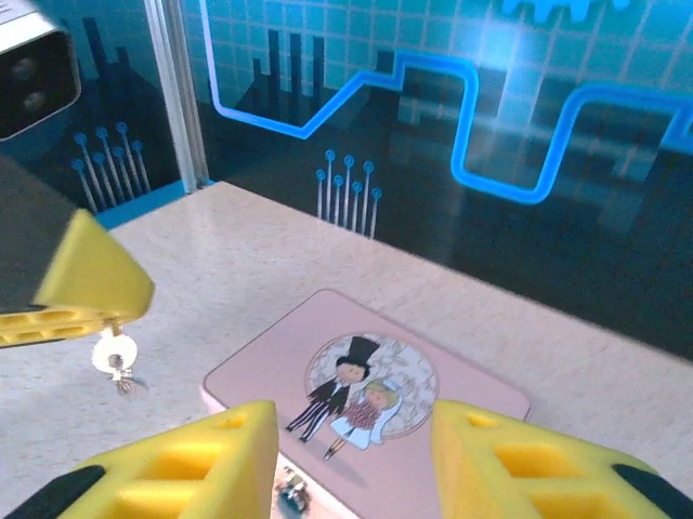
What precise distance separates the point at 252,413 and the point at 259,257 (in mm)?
594

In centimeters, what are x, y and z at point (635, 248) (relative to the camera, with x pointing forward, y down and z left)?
(49.7, -1.9, -34.0)

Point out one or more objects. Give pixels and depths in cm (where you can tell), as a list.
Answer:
- key (114, 354)
- box (466, 384): 37.6 cm

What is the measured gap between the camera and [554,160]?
50.4 cm

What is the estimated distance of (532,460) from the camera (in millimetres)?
73

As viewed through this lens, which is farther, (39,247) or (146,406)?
(146,406)

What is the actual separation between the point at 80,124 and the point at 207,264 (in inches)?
12.75

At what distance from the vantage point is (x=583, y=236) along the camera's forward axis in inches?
20.64

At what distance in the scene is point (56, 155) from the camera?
0.677 metres

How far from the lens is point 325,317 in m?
0.438

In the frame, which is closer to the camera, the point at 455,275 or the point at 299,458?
the point at 299,458

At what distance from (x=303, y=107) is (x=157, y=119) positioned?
31.5 centimetres

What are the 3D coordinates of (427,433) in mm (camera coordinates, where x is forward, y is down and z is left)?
(336, 135, -63)

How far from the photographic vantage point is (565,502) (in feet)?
0.195

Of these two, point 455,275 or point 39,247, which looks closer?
point 39,247

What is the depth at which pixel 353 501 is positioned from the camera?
0.957 feet

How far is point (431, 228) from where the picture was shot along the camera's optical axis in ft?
2.114

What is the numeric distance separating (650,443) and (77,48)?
918mm
